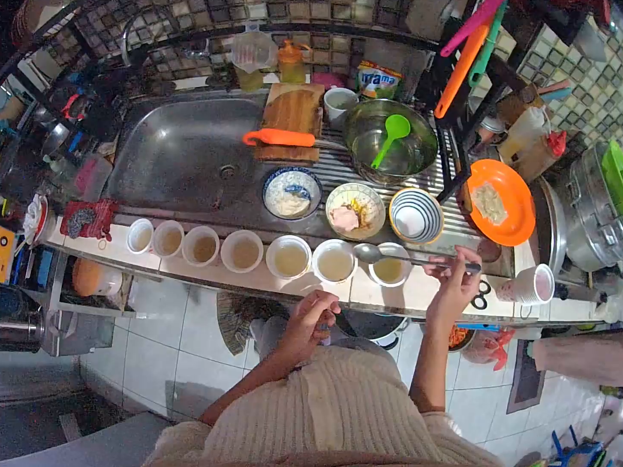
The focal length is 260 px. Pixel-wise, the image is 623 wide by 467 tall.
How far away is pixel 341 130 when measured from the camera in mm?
547

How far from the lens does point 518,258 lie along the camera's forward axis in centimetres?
49.5

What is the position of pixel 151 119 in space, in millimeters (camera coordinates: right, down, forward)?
(-518, -389, 696)

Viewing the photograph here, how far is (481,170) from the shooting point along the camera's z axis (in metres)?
0.528

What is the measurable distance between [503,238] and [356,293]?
386 mm

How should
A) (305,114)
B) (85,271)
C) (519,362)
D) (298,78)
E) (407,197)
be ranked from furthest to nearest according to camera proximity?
(519,362) > (85,271) > (298,78) > (305,114) > (407,197)

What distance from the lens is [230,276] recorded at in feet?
1.622

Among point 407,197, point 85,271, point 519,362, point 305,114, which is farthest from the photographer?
point 519,362

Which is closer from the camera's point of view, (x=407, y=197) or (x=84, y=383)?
(x=407, y=197)

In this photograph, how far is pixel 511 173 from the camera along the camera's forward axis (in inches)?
19.68

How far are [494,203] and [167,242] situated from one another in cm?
71.8

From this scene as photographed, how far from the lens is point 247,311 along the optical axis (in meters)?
1.284

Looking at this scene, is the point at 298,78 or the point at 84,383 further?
the point at 84,383

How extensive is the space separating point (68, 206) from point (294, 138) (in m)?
0.683

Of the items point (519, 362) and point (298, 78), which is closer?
point (298, 78)

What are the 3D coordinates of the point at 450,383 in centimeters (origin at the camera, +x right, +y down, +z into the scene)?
(82.3, 84.3, 119.0)

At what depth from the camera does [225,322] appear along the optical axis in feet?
4.269

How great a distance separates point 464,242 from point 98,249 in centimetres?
87.8

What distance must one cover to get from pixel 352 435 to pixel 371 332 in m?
0.925

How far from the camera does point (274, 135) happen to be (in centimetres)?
39.6

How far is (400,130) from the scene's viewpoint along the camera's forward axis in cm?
53.8

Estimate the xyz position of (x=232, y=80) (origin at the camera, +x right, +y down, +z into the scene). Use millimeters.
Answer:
(-217, -446, 643)

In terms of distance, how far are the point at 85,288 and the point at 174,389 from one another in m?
0.760
